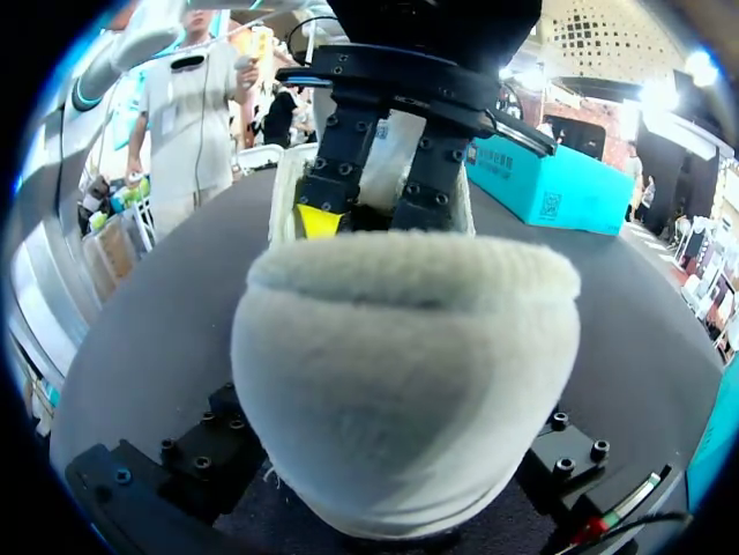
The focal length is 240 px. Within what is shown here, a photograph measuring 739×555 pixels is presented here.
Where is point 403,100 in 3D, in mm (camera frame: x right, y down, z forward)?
(8, -80, 83)

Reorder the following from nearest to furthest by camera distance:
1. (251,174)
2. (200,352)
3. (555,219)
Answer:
(200,352) < (555,219) < (251,174)

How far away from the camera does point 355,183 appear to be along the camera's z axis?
3.82 inches

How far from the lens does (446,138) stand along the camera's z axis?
0.08 metres

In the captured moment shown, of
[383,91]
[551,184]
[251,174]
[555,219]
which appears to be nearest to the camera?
[383,91]

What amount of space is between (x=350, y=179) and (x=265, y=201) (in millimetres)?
389

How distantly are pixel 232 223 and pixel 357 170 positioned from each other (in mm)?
336

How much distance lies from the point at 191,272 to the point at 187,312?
81 millimetres

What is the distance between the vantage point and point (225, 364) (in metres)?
0.14

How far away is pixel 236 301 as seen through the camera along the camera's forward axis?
18.8 centimetres

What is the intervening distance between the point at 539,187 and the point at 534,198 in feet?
0.06

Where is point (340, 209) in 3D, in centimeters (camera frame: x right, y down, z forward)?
(-1.9, -3.1, 9.8)

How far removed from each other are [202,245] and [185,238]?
0.250 feet

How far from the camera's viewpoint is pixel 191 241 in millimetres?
288

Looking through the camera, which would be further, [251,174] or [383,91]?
[251,174]

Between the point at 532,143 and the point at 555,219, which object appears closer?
the point at 532,143

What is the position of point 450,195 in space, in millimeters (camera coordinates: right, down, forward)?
(27, -36, 93)

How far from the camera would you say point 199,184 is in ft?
2.04

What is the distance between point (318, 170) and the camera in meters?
0.10

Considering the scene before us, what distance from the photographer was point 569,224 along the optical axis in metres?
0.33

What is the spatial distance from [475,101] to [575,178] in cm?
35.2

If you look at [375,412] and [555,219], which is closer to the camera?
[375,412]

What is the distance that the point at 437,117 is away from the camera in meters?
0.08
